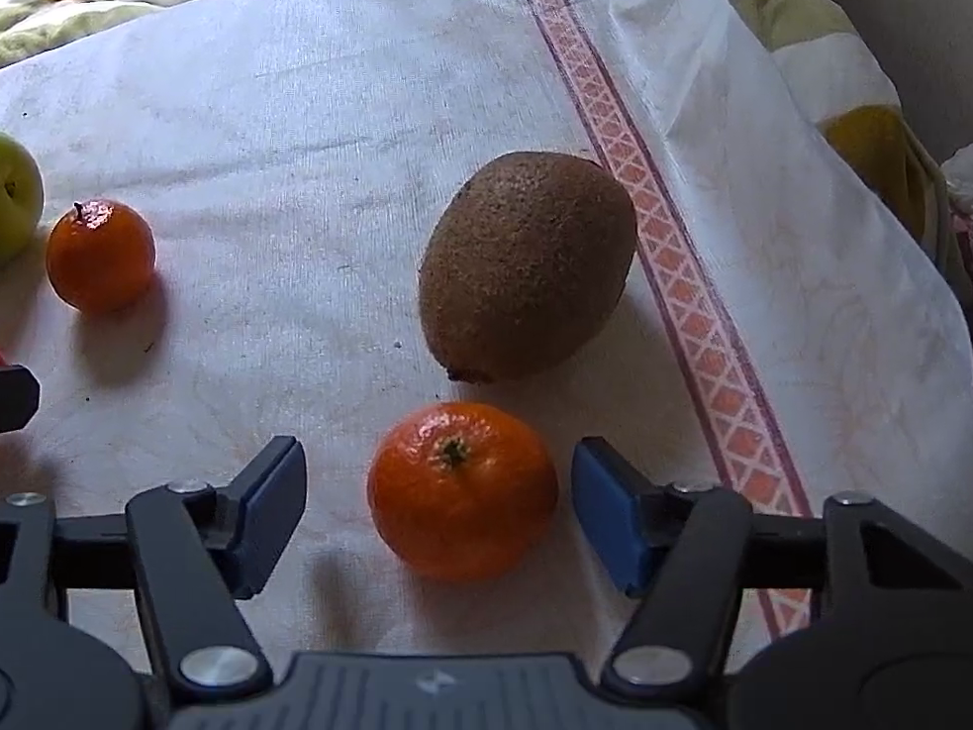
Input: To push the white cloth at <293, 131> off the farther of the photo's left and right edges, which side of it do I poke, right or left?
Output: Left
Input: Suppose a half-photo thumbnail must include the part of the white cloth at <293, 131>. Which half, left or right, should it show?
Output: Left
